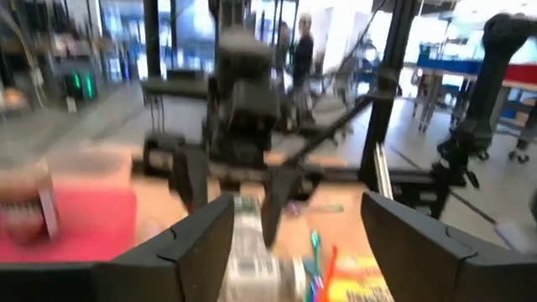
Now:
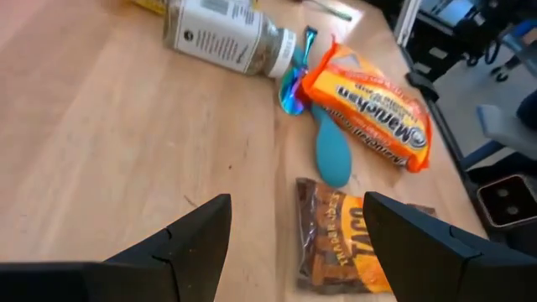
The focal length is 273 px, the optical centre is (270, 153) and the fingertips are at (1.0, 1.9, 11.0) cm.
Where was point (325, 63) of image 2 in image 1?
[332, 271]
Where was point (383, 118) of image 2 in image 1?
out of view
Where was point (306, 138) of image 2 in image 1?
out of view
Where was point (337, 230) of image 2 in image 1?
out of view
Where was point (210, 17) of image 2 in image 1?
[246, 283]
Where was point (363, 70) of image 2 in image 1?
[361, 266]
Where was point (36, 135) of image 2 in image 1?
out of view
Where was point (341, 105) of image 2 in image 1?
out of view
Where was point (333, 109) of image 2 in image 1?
out of view
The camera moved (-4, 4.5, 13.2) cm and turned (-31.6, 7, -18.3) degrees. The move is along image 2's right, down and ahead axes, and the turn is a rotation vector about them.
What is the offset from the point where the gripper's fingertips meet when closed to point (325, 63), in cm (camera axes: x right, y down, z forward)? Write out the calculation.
In image 1: (332, 271)
Lens distortion: small
Corrected for the turn = (332, 271) rotated by (31.6, -7, 18.3) degrees = (281, 122)
Parallax in y = 122 − 63 = 59 px
Pixels from centre = 122 − 153 = -31 px
Depth = (focal length × move down − pixels from centre × move ahead) / parallax = (273 × 4.5 − (-31) × 13.2) / 59 = (1228.5 − (-409.2)) / 59 = 1637.7 / 59 = 27.8 cm
Right of the camera ≈ 5.7 cm
Down from the camera ≈ -9.3 cm
From the fingertips = (right, down, depth) − fingertips = (5.7, -9.3, 27.8) − (1.0, 1.9, 11.0) = (4.7, -11.2, 16.8) cm
Between the fingers? no
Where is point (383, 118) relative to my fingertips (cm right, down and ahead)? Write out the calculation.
In image 1: out of view, so can't triangulate
Estimated depth ≈ 24.5 cm
Right of the camera = (x − centre x) × depth / focal length = (383 − 270) × 24.5 / 273 = 10.1 cm
Down from the camera = (y − centre y) × depth / focal length = (118 − 153) × 24.5 / 273 = -3.1 cm
From the fingertips = (right, down, depth) − fingertips = (10.1, -3.1, 24.5) − (1.0, 1.9, 11.0) = (9.1, -5.0, 13.5) cm
Between the fingers? no
